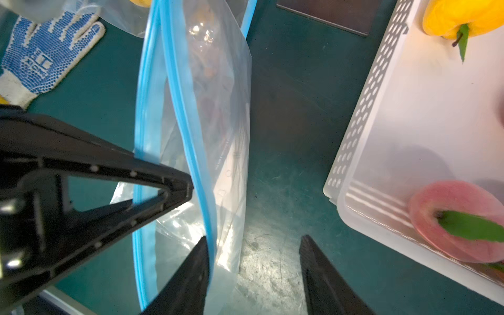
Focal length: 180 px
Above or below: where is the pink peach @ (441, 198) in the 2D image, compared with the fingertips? above
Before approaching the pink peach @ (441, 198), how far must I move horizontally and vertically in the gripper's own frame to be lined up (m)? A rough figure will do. right by 0.21 m, down by 0.04 m
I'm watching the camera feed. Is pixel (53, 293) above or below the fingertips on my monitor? below
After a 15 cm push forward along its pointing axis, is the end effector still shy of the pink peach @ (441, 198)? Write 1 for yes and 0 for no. 0
